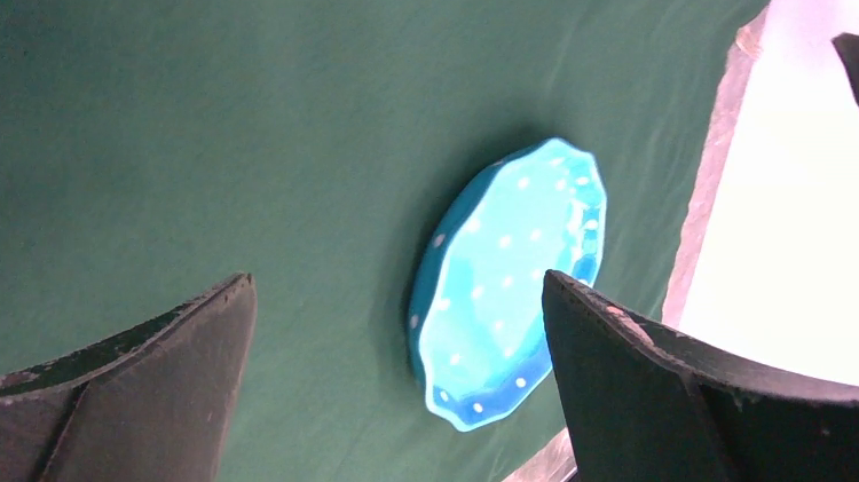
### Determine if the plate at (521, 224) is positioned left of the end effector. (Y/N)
N

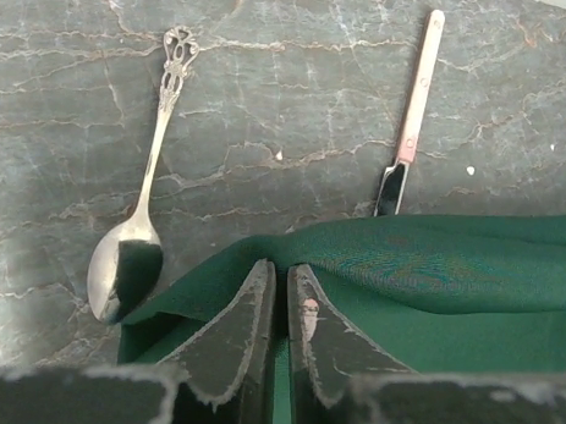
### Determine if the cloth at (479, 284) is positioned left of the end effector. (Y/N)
N

